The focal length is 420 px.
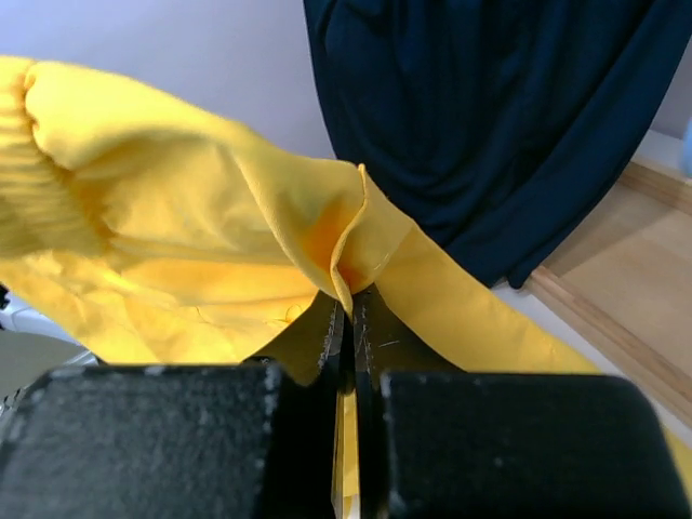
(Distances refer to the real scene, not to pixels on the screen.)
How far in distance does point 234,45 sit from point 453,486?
0.727 metres

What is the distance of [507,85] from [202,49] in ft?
1.452

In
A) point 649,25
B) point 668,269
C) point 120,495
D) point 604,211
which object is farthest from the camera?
point 604,211

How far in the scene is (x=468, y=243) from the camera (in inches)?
23.16

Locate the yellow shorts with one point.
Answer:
[163,216]

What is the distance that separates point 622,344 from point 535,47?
342 millimetres

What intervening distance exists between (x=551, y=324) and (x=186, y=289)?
0.465 meters

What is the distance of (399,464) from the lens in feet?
0.101

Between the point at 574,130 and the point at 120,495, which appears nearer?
the point at 120,495

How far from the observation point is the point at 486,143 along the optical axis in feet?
1.726

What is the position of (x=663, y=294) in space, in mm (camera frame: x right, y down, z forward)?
(370, 38, 494)

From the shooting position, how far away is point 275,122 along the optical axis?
0.723 meters

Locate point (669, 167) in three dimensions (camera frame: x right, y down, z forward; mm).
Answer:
(468, -139, 612)

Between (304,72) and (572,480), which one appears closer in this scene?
(572,480)

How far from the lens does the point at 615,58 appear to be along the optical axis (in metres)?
0.427

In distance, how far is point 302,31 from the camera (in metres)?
0.668

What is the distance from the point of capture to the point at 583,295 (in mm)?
537

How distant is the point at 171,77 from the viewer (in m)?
0.628
